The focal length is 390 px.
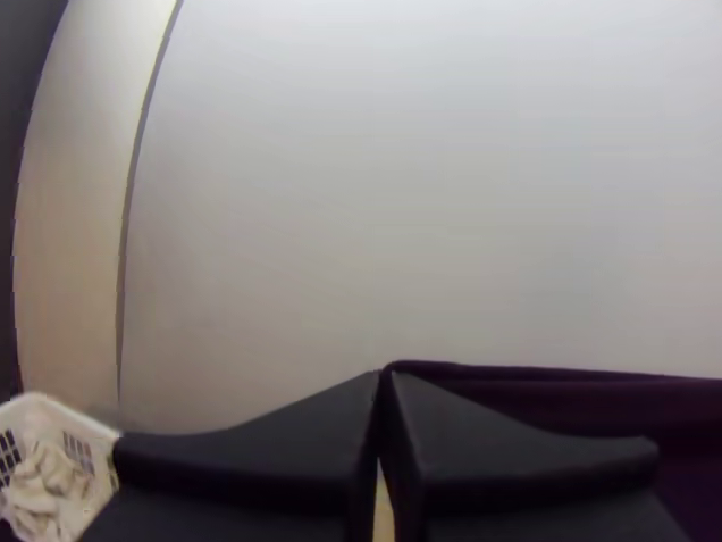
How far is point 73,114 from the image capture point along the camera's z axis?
2.284 feet

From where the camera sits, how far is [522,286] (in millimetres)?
565

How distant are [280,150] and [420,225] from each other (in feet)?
0.860

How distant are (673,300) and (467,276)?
38.1 centimetres

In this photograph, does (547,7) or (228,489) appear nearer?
(228,489)

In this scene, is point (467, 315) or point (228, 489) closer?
point (228, 489)

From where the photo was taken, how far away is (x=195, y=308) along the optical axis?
670 millimetres

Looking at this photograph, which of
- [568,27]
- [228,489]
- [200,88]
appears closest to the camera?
[228,489]

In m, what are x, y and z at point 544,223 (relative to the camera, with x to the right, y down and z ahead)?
(0.280, -0.074, 0.551)

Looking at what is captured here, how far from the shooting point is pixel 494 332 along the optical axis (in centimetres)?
57.6

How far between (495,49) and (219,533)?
0.686 meters

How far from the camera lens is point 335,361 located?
0.624 m

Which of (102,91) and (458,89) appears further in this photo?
(102,91)

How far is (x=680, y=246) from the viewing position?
0.504 m

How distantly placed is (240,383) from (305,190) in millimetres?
359

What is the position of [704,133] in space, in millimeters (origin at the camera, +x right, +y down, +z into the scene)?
(629, -262, 481)

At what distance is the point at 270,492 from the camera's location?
0.039m

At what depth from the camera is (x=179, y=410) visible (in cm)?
69.9

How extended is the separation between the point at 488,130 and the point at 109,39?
2.881 ft

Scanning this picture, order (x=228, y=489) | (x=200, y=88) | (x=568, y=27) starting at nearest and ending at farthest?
(x=228, y=489)
(x=568, y=27)
(x=200, y=88)

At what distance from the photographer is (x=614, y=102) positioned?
51.3 centimetres

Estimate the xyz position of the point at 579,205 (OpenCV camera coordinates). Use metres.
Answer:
(0.339, -0.105, 0.538)

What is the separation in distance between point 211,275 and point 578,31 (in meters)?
0.782
